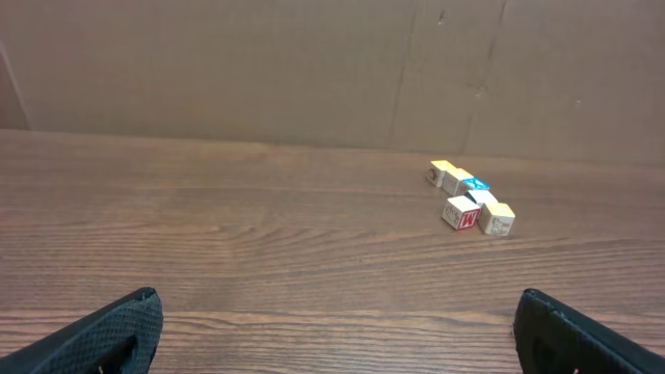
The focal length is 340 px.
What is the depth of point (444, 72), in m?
0.576
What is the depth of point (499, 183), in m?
0.552
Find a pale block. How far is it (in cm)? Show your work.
Pixel: (460, 213)
Edges: (446, 202), (474, 223)
Span in pixels = sqrt((474 - 446)^2 + (223 - 202)^2) = 35 px
Real span: about 4.5 cm
Depth = focal length * real span / span in pixels = 340 * 4.5 / 35 = 43.7 cm
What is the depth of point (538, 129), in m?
0.642
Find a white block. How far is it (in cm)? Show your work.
Pixel: (497, 216)
Edges: (494, 233), (500, 203)
Span in pixels = sqrt((500 - 494)^2 + (233 - 203)^2) = 31 px
Real span: about 3.9 cm
Depth = focal length * real span / span in pixels = 340 * 3.9 / 31 = 42.8 cm
